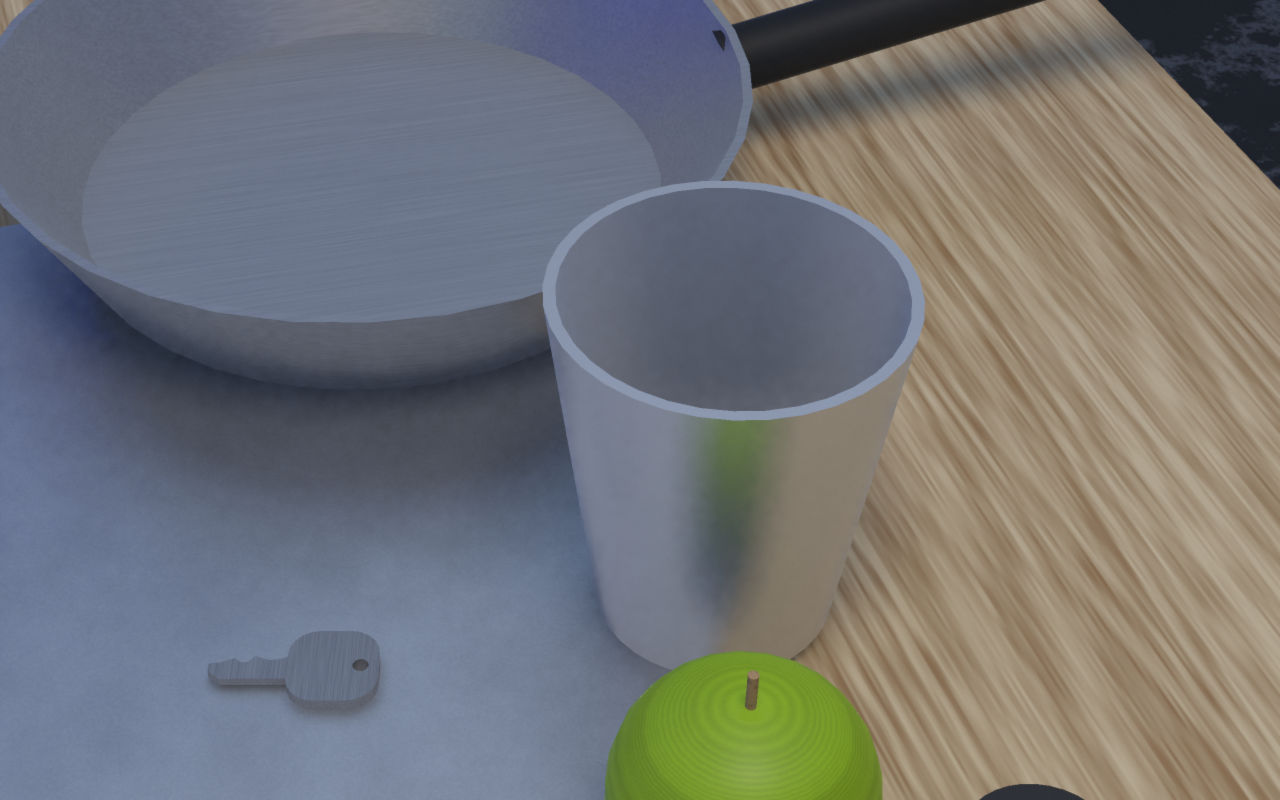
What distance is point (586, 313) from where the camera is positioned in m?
0.522

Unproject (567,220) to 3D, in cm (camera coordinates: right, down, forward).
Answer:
(-2.3, -5.7, 67.5)

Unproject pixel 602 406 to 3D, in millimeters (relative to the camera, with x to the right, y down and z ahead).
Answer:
(-8, 1, 477)

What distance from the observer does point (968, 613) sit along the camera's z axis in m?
0.561

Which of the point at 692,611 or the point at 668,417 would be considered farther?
the point at 692,611

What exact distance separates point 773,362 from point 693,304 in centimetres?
2.7

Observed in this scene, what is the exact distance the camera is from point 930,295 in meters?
0.662

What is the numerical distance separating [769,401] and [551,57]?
23.0 cm

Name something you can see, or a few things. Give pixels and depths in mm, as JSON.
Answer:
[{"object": "pan", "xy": [377, 157], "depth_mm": 698}, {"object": "key", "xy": [314, 670], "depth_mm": 532}]

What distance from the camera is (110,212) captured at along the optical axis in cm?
67.2

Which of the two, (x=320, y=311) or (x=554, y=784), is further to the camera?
(x=320, y=311)

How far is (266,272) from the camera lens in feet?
2.137

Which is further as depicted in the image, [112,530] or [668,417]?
[112,530]

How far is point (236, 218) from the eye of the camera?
672 millimetres

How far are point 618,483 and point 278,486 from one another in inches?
5.22

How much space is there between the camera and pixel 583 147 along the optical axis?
706 millimetres

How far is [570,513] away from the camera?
22.90 inches

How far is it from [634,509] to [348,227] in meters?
0.210
